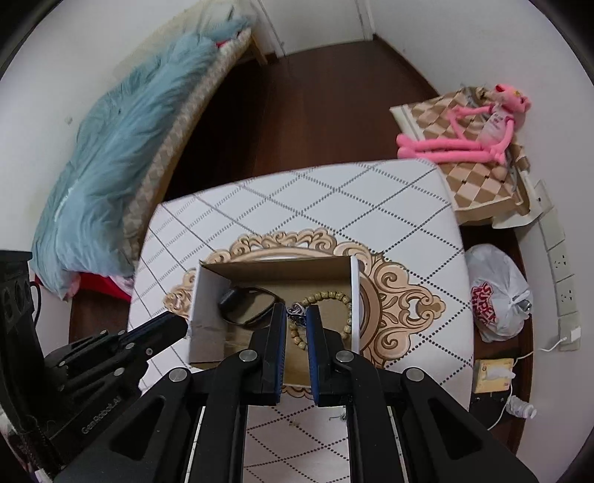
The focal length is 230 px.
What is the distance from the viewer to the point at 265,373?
2.77 inches

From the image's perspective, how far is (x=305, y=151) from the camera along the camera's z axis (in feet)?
3.21

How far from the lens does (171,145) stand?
0.62 meters

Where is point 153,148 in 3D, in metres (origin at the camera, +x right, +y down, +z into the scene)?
(-0.438, -0.322, 0.555)

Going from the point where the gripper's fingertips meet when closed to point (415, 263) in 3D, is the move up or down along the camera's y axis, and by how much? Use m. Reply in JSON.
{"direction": "up", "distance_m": 0.024}

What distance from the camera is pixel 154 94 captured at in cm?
57.0

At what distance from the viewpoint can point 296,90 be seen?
1.22m

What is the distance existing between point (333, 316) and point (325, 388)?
194mm

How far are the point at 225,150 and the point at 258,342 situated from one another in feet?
4.27

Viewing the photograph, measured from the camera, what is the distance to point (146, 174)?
1.787 ft

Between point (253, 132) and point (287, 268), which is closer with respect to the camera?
point (287, 268)

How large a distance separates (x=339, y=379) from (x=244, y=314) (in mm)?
238

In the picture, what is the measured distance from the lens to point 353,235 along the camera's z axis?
284mm

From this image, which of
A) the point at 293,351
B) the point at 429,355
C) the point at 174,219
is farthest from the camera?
the point at 174,219

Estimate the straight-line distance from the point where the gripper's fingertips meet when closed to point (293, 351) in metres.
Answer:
0.15

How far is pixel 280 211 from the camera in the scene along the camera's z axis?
0.33 meters

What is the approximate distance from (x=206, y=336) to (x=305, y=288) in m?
0.14

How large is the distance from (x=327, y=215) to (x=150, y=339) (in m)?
0.25

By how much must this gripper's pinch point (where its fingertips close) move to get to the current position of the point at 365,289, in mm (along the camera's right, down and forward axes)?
(81, 6, 126)

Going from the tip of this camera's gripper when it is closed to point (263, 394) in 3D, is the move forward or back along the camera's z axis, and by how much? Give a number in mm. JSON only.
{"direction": "back", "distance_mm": 67}

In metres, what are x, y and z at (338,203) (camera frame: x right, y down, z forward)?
(0.059, -0.067, 0.307)

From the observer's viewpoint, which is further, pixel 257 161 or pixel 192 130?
pixel 257 161

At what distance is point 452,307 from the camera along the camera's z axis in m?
0.21

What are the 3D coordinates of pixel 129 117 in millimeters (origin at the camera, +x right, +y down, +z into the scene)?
(-580, -471, 536)

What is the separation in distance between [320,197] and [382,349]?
217 mm

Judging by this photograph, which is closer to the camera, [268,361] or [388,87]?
[268,361]

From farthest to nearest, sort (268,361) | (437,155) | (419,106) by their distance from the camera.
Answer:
(419,106) > (437,155) > (268,361)
